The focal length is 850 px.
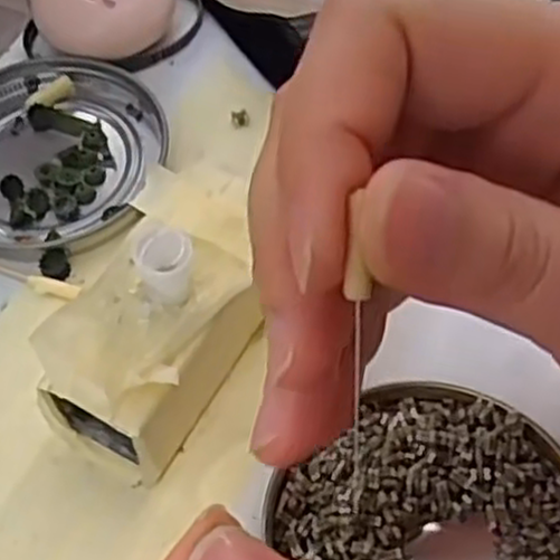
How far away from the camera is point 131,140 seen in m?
0.287

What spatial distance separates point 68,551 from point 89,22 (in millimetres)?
177

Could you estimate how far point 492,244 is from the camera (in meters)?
0.127

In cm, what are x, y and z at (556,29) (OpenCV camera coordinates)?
(4.2, -3.8, 13.5)

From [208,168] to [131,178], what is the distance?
0.047 meters

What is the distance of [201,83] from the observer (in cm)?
30.2

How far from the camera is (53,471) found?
224 mm

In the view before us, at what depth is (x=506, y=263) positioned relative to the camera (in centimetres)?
12.8

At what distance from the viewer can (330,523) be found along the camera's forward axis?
20.4cm

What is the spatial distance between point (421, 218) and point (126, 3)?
0.208 m

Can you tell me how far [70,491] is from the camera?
22.1 cm

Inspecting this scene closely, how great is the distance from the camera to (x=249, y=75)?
0.303m

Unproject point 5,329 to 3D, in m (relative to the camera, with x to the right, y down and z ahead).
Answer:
(-0.082, 0.015, 0.248)

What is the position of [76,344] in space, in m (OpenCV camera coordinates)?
(-0.049, 0.016, 0.202)

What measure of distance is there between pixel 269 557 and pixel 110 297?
101 millimetres

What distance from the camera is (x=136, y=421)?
197 mm
